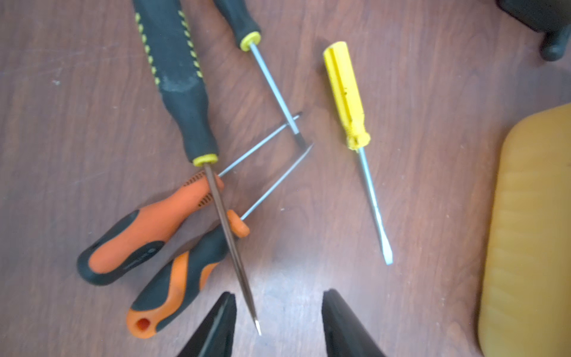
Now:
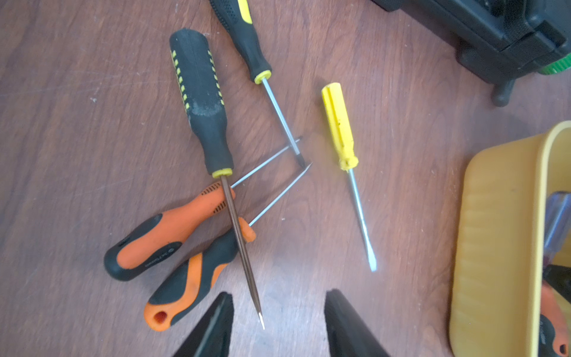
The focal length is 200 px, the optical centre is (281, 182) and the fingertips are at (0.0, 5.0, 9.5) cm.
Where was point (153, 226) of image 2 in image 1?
[127, 225]
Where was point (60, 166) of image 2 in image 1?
[27, 160]
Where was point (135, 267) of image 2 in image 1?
[110, 271]
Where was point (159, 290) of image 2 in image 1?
[142, 295]
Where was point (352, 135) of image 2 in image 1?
[363, 106]
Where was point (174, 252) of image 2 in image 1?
[157, 251]
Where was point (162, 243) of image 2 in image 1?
[139, 243]
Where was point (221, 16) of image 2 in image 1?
out of view
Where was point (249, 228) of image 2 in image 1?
[240, 222]
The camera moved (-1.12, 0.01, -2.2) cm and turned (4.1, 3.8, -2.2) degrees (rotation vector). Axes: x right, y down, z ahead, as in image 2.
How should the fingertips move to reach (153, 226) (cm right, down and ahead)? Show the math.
Same point in image 1: (127, 225)
Lens distortion: small
With the camera's turn undone = (127, 225) rotated by (-4.1, -3.8, 2.2) degrees = (100, 236)
Parallax in x = 100 − 153 = -53 px
Pixels from centre = 100 − 281 = -181 px
Depth = (focal length × move right − pixels from centre × move ahead) ÷ parallax = (200 × (-1.12) − (-181) × (-2.2)) ÷ (-53) = (-224 − 398.2) ÷ (-53) = -622.2 ÷ (-53) = 11.7 cm
Right of the camera ≈ -7.5 cm
Down from the camera ≈ 2.4 cm
Offset = (right, down, depth) − fingertips = (-7.5, 2.4, 11.7) − (0.0, 5.0, 9.5) = (-7.5, -2.6, 2.2) cm
If I closed now, would that point be between the fingertips? no
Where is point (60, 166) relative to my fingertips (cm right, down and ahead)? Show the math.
Same point in image 1: (27, 160)
Lens distortion: small
With the camera's turn undone = (27, 160) rotated by (-4.1, -3.8, 2.2) degrees = (-8, 162)
Parallax in x = -8 − 60 = -68 px
Pixels from centre = -8 − 281 = -289 px
Depth = (focal length × move right − pixels from centre × move ahead) ÷ parallax = (200 × (-1.12) − (-289) × (-2.2)) ÷ (-68) = (-224 − 635.8) ÷ (-68) = -859.8 ÷ (-68) = 12.6 cm
Right of the camera = (x − centre x) × depth ÷ focal length = (60 − 281) × 12.6 ÷ 200 = -13.9 cm
Down from the camera = (y − centre y) × depth ÷ focal length = (166 − 182) × 12.6 ÷ 200 = -1.0 cm
Offset = (right, down, depth) − fingertips = (-13.9, -1.0, 12.6) − (0.0, 5.0, 9.5) = (-13.9, -6.0, 3.1) cm
If I closed now, would that point be between the fingertips? no
